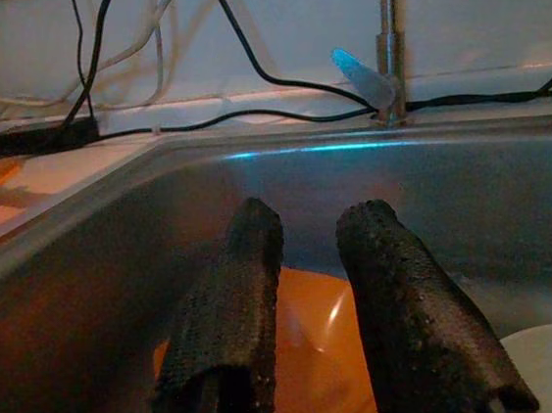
The point at [225, 270] has a depth from the camera of 70 millimetres.
Relative to the camera, the point at [455, 66] sits at a depth of 404 millimetres.
From the point at [339, 47] to the point at [455, 66] it is 124 millimetres.
Between the point at [499, 247] and the point at [365, 293], the more distant from the lens is the point at [499, 247].
From the viewpoint of this photo, the point at [199, 45] is 467 millimetres away.
Along the camera's viewing axis, the point at [222, 160] is 403 millimetres out.
Seen from the camera, the point at [339, 47] lies at a depth of 416 millimetres.
The point at [222, 160] and the point at [225, 270] sit about 341 millimetres from each other.
